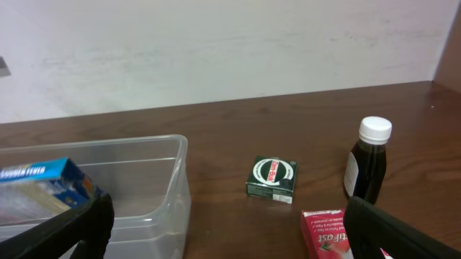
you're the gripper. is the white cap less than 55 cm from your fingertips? Yes.
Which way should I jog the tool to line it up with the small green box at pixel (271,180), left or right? right
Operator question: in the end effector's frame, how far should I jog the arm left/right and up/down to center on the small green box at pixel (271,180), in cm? right 5.6, then down 12.3
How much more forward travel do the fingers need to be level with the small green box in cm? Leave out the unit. 18.6
